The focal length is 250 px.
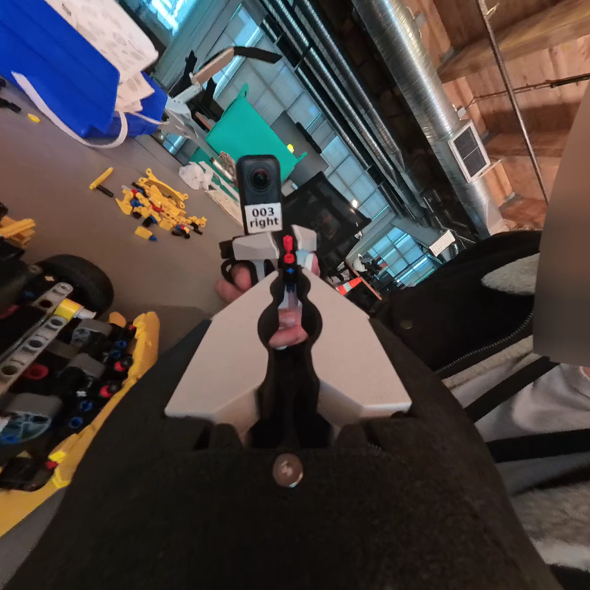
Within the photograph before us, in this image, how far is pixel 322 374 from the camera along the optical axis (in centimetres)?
7.4

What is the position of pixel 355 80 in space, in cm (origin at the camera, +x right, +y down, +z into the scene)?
(106.7, -375.1, 439.8)

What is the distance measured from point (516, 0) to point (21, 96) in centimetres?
406.6

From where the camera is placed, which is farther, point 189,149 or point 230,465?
point 189,149

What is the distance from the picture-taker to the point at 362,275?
3585 millimetres

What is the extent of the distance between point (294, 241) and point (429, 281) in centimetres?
33.2

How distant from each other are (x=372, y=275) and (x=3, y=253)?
146.84 inches

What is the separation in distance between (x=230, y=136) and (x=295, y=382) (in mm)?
1273

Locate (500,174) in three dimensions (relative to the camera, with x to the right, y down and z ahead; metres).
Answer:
(3.222, -1.887, 3.947)

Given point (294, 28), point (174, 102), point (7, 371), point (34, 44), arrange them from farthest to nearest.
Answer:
point (294, 28) > point (174, 102) > point (34, 44) > point (7, 371)

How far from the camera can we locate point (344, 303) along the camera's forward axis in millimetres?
104

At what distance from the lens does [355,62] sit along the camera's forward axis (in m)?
4.427

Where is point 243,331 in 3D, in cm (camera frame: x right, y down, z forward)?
(-1.8, 1.3, 9.0)

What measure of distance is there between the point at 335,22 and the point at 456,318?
5.896 meters

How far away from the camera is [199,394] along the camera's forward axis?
68mm

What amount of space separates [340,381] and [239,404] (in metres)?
0.028

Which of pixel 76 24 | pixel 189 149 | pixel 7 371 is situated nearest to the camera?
pixel 7 371

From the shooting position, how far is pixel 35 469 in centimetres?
9.4

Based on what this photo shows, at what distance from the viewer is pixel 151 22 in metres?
4.498

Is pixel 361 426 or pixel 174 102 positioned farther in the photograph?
pixel 174 102

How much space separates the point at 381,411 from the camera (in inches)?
2.54

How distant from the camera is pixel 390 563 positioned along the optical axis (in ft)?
0.128
